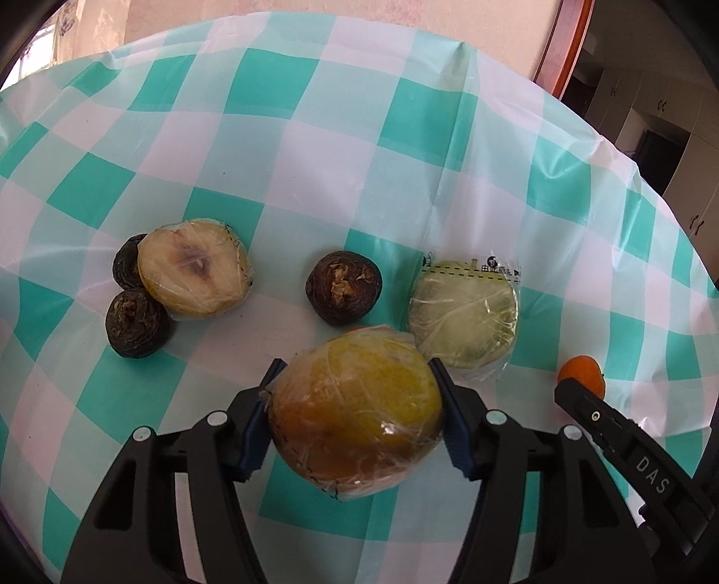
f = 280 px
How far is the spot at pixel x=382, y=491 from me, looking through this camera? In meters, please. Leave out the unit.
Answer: 0.101
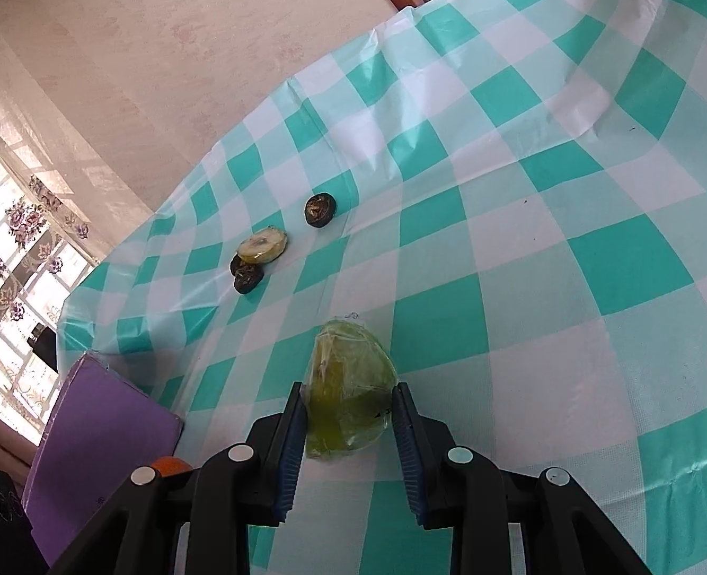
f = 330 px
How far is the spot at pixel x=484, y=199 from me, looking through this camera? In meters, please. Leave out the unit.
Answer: 0.226
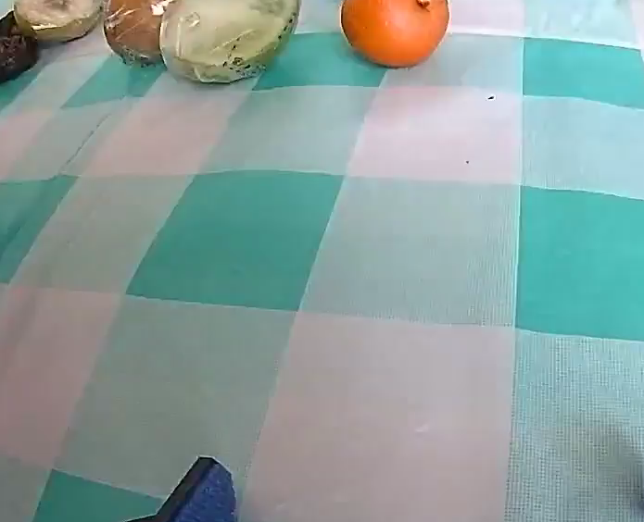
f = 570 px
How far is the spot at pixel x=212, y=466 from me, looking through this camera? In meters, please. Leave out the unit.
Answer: 0.108
